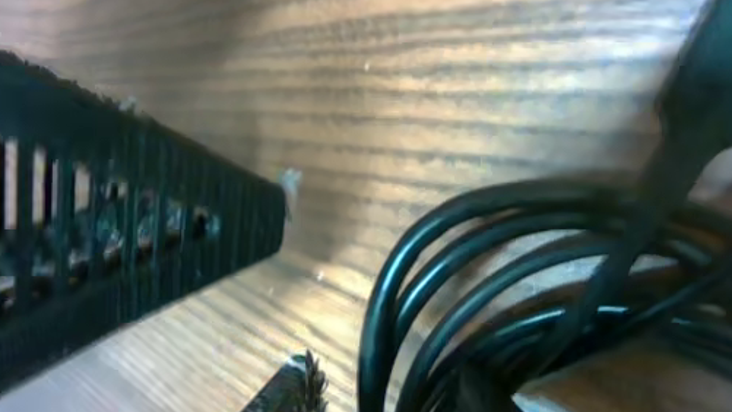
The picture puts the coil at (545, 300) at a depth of 101 millimeters.
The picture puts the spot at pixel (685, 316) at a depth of 83 millimeters.
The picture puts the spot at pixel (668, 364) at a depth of 88 millimeters.
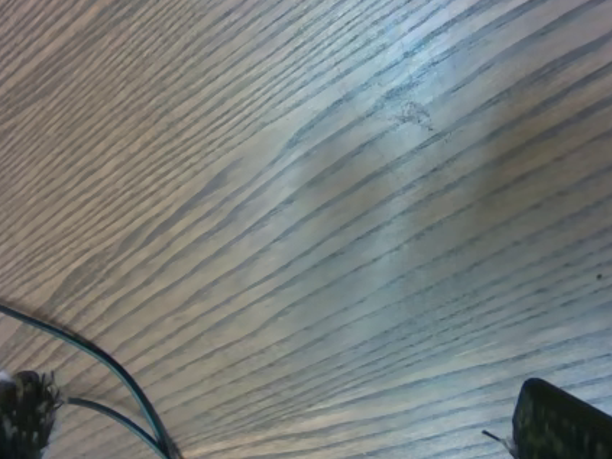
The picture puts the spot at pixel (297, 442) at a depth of 237 millimeters.
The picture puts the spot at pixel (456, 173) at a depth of 180 millimeters.
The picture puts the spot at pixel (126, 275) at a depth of 242 millimeters.
